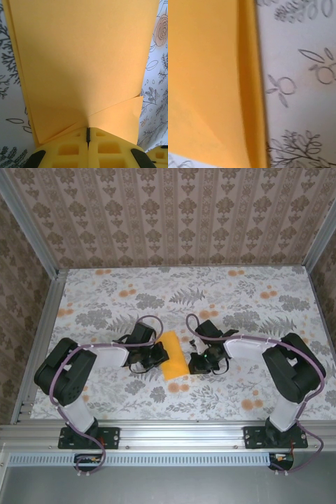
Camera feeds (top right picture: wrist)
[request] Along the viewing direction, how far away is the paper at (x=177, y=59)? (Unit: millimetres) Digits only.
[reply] 103
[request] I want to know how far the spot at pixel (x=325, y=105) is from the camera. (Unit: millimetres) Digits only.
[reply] 76
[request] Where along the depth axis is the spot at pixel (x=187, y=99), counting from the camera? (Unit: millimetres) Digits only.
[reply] 107
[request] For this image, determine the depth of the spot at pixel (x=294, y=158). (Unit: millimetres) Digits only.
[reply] 88
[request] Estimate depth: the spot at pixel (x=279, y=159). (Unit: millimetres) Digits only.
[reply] 91
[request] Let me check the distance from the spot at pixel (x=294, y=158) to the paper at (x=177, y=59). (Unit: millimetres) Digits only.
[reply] 57
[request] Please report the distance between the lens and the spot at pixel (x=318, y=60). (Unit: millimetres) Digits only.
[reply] 73
